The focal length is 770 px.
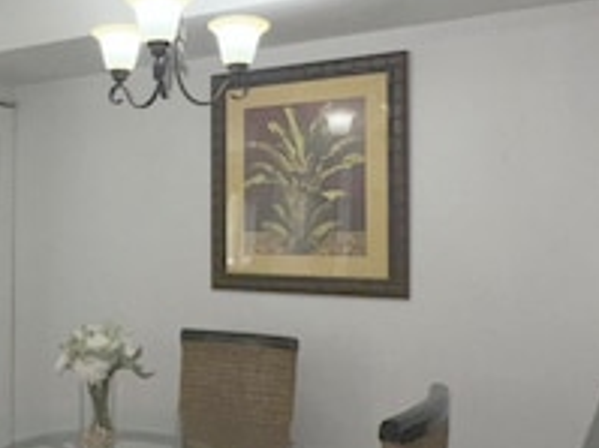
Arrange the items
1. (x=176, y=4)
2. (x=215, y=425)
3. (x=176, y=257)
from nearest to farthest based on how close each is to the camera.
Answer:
(x=176, y=4)
(x=215, y=425)
(x=176, y=257)

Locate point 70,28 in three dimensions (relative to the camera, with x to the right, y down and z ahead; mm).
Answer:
(-899, -763, 2844)

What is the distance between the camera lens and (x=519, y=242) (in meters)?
2.84

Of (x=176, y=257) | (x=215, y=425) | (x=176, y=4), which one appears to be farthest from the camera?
(x=176, y=257)

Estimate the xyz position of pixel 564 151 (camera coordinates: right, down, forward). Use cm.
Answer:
(81, -24, 280)

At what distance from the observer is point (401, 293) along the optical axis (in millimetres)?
2951

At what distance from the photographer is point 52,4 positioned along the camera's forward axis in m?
2.87

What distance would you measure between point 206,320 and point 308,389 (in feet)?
1.66

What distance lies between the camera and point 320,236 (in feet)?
9.99

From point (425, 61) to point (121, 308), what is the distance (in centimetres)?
163

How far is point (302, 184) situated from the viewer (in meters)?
3.06

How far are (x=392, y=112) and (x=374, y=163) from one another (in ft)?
0.64

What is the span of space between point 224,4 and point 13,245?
1781mm

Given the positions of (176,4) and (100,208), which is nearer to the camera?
(176,4)

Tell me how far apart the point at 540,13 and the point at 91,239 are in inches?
78.9

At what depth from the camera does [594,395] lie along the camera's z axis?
9.08 ft

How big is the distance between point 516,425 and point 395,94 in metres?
1.21

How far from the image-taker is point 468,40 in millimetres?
2888

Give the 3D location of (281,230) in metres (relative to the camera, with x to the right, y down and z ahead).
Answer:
(-0.11, 0.02, 3.10)

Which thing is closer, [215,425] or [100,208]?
[215,425]

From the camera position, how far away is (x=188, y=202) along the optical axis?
3.28 metres

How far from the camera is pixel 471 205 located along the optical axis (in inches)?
114

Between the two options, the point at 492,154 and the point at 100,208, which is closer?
the point at 492,154
